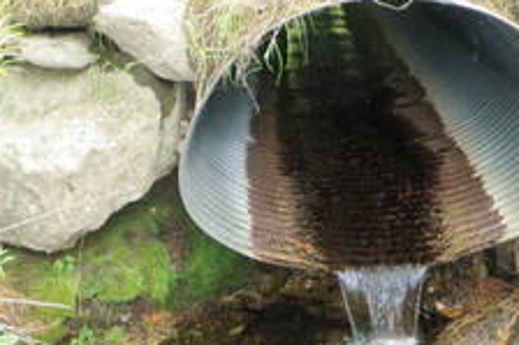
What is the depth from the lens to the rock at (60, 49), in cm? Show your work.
Edge pixels: (15, 55), (96, 55)
Physical size across the line of sight ≈ 29.7 cm
Size in pixels = 96 - 15 = 81 px
Focal length ≈ 750 px
Depth = focal length * physical size / size in pixels = 750 * 29.7 / 81 = 275.0 cm
